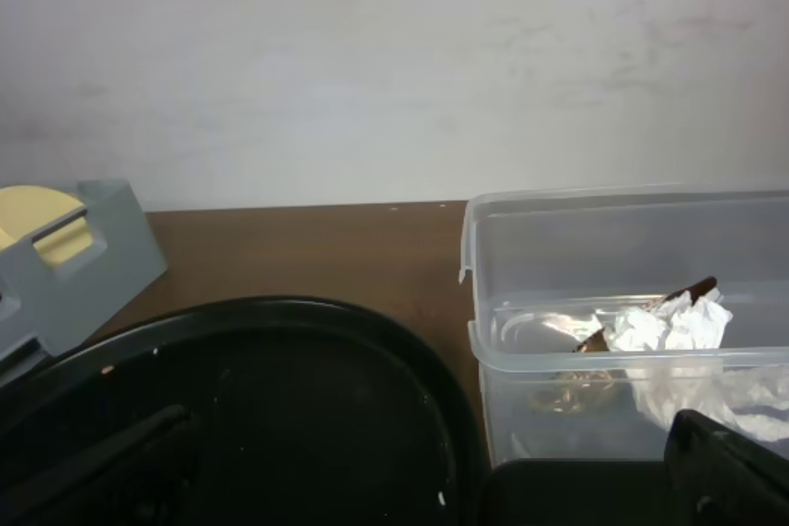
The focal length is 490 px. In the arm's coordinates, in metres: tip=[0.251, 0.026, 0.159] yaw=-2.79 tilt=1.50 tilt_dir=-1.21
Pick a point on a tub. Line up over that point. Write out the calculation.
Tub: at (556, 285)
Spot straight below the gripper: below the image
Offset right in the image ≈ 0.088 m
Offset up in the image ≈ 0.281 m
Image right, in the arm's axes = (cos(yaw), sin(yaw)) = (cos(-2.79), sin(-2.79)) = (-0.939, -0.344)
Image up, in the arm's axes = (-sin(yaw), cos(yaw)) = (0.344, -0.939)
Move = offset right × image right + offset up × image up = 0.088 × (-0.939, -0.344) + 0.281 × (0.344, -0.939) = (0.014, -0.294) m
Target = tip + move = (0.251, 0.026) + (0.014, -0.294) = (0.265, -0.268) m
Length of the move = √(0.014² + (-0.294)²) = 0.294 m
Lined up before the move (within 0.02 m)? 0.294 ≥ 0.02, so no
